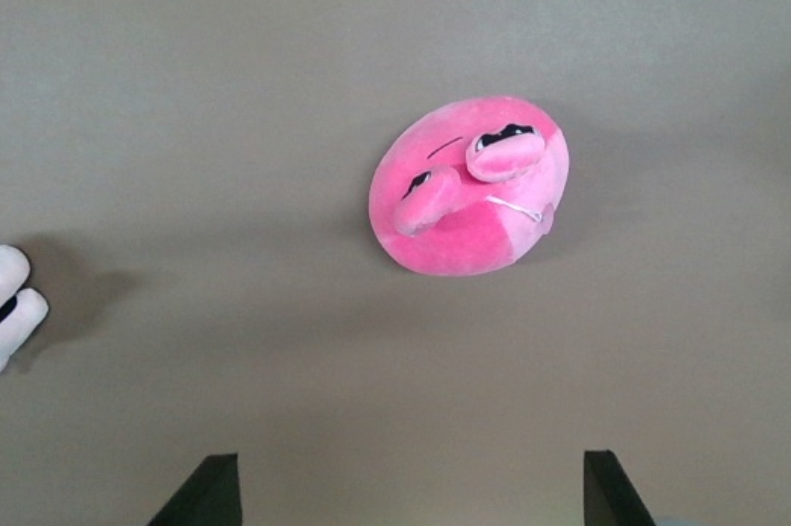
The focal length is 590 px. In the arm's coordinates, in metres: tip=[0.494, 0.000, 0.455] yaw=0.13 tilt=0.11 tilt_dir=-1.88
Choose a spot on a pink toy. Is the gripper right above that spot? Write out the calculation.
Pink toy: pixel (469, 185)
Where the gripper would land: (452, 235)
Gap right in the picture ≈ 0.014 m
Gap up in the picture ≈ 0.046 m
Picture right, in the arm's axes = (cos(yaw), sin(yaw)) = (cos(0.13), sin(0.13)) = (0.992, 0.130)
Picture up, in the arm's axes = (-sin(yaw), cos(yaw)) = (-0.130, 0.992)
Move = gap right × picture right + gap up × picture up = 0.014 × (0.992, 0.130) + 0.046 × (-0.130, 0.992) = (0.008, 0.047) m
Goal = tip + move = (0.494, 0.000) + (0.008, 0.047) = (0.502, 0.047) m
Length of the move = √(0.008² + 0.047²) = 0.048 m
Lined up (within 0.02 m)? 0.048 ≥ 0.02, so no
